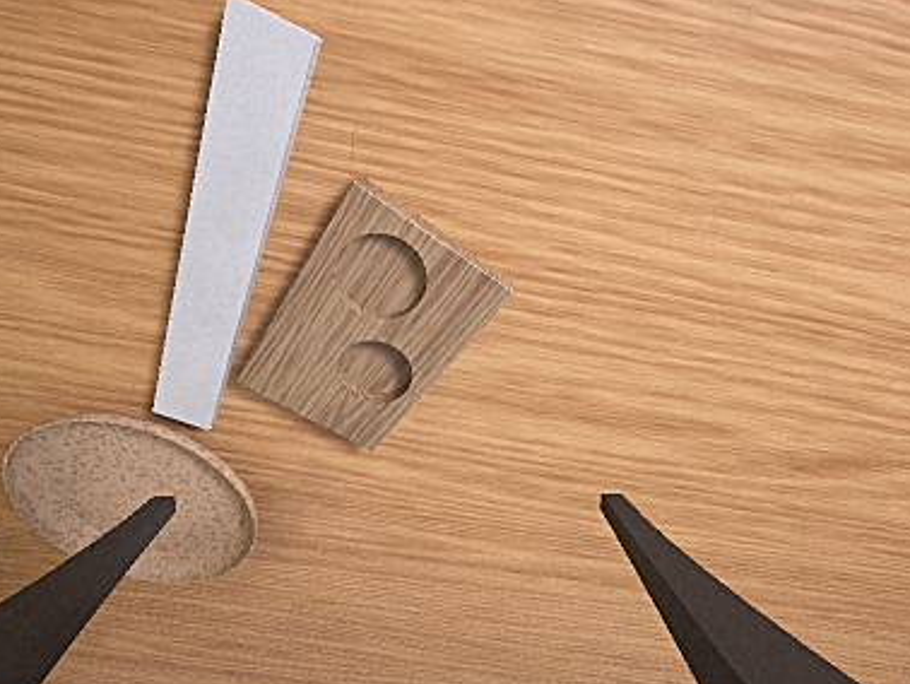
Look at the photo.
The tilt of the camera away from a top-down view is 31°.
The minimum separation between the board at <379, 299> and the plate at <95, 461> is 0.05 metres.
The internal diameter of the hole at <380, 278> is 0.04 metres.
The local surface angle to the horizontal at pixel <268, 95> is 0°.
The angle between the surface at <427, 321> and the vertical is 89°.
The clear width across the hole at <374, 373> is 0.03 metres.
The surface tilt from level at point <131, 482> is 0°.
